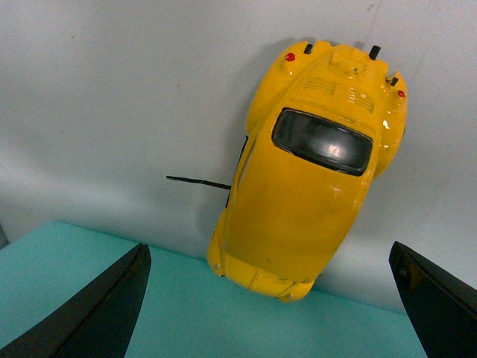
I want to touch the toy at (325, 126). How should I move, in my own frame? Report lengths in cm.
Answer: right by 1.3cm; up by 4.4cm; back by 0.5cm
